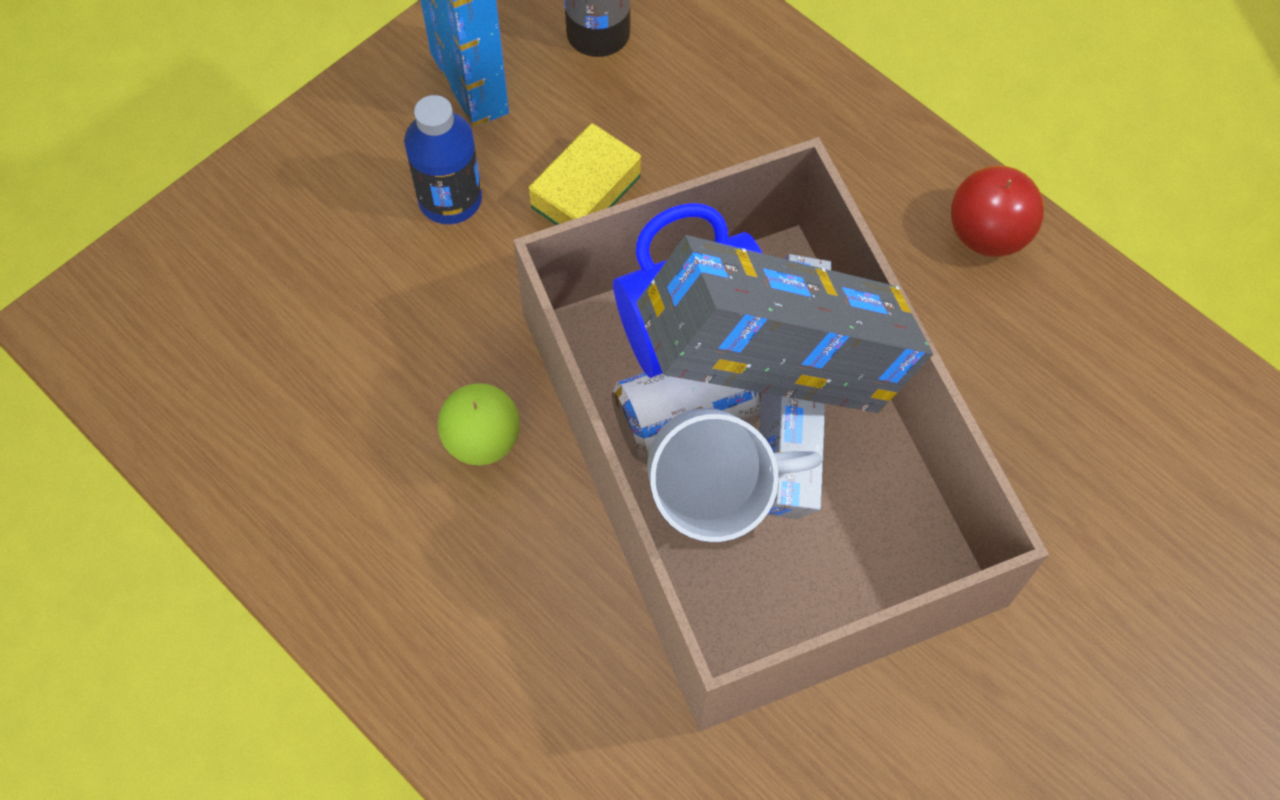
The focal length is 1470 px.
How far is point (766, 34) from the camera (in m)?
1.370
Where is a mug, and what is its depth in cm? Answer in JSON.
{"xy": [717, 474], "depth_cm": 109.6}
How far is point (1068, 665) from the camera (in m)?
1.114
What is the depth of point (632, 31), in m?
1.370
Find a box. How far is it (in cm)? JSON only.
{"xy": [780, 327], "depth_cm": 98.7}
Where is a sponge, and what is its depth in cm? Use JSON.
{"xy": [585, 177], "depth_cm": 125.9}
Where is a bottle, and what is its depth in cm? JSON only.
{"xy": [443, 162], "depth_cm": 119.7}
